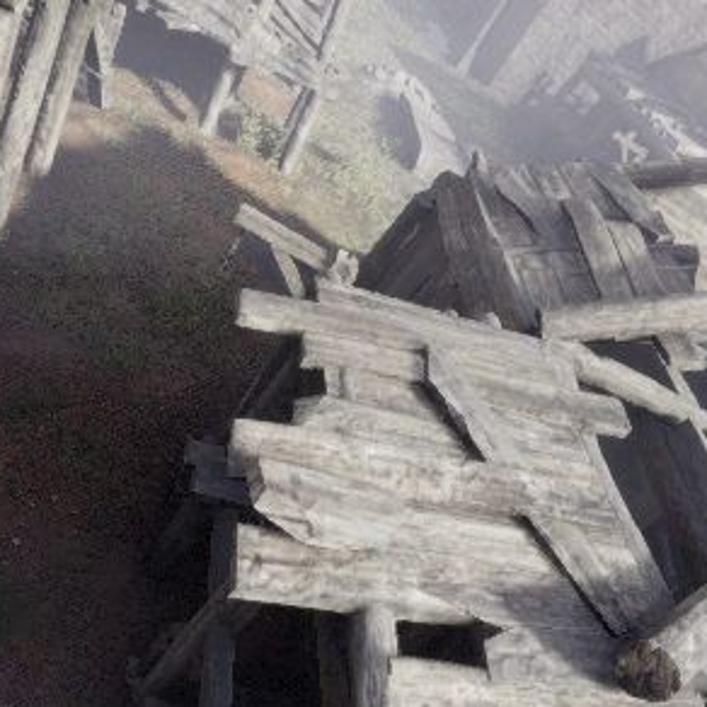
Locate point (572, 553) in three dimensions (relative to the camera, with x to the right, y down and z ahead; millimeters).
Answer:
(1728, 1581, 5818)

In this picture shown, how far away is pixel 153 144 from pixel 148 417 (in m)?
8.80

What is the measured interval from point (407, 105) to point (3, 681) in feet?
89.3

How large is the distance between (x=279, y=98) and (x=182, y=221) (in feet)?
36.5

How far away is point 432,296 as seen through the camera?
1162cm

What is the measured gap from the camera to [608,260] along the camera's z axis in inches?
399

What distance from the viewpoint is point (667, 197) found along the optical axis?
13.4 meters

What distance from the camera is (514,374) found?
25.6ft

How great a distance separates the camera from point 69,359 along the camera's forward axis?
13050mm

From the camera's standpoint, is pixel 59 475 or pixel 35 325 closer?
pixel 59 475

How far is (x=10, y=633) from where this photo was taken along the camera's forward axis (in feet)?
29.0

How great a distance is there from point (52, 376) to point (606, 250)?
27.9ft

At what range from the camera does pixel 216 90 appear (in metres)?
21.4

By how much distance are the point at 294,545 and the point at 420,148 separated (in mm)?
24558

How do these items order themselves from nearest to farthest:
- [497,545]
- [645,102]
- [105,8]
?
[497,545] < [105,8] < [645,102]

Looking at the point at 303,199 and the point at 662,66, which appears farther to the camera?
the point at 662,66

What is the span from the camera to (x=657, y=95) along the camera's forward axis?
33.6m

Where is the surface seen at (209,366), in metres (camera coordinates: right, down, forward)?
(-2.64, 0.36, 14.75)

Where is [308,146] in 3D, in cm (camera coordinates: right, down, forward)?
(-128, -608, 2532)

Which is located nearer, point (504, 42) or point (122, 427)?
point (122, 427)

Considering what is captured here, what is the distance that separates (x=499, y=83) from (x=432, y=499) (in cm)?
4011

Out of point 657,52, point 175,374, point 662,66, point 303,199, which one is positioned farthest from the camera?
point 657,52

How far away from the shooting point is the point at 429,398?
696cm
